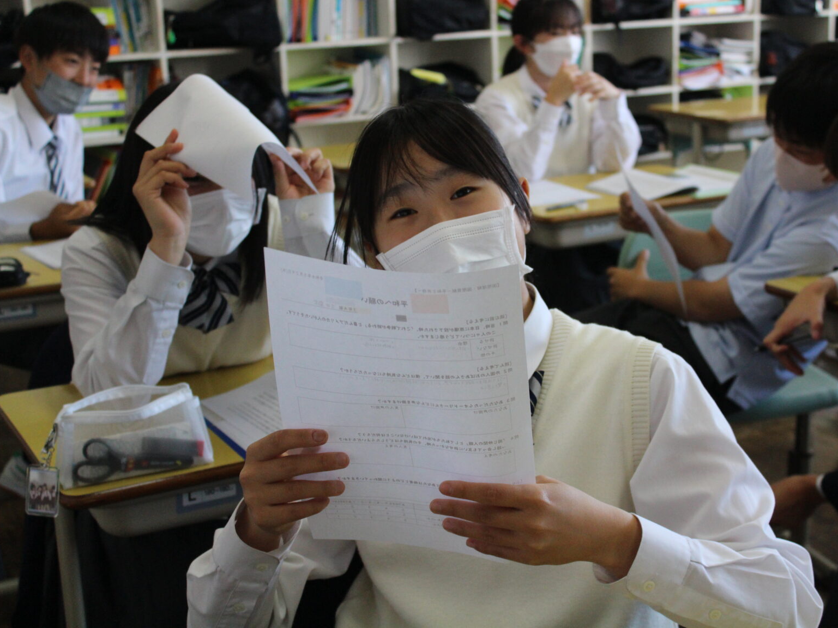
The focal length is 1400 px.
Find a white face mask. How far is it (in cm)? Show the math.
Location: (460, 247)
Edge pixels: (376, 258), (515, 237)
Size in pixels = sqrt((515 - 376)**2 + (258 - 237)**2) = 141 px
Real size ~ 13.3 cm
Depth = focal length * real size / size in pixels = 1400 * 13.3 / 141 = 132.1 cm
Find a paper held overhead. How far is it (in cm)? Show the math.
Location: (215, 133)
Edge pixels: (158, 105), (315, 189)
Size in pixels = sqrt((315 - 158)**2 + (189 - 105)**2) = 178 px
Real size ~ 22.5 cm
Depth = focal length * real size / size in pixels = 1400 * 22.5 / 178 = 177.0 cm
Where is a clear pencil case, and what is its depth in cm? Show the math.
Location: (131, 434)
Edge pixels: (58, 447), (203, 420)
Size in pixels = sqrt((203 - 58)**2 + (447 - 420)**2) = 147 px
Real size ~ 17.1 cm
Depth = focal length * real size / size in pixels = 1400 * 17.1 / 147 = 162.9 cm
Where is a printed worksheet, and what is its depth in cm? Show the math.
Location: (401, 387)
Edge pixels: (333, 263), (478, 554)
Size in pixels = sqrt((478 - 333)**2 + (554 - 263)**2) = 325 px
Real size ~ 26.9 cm
Depth = focal length * real size / size in pixels = 1400 * 26.9 / 325 = 115.9 cm
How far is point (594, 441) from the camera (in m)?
1.366
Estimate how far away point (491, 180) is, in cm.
139.6
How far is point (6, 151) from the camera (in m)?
3.239
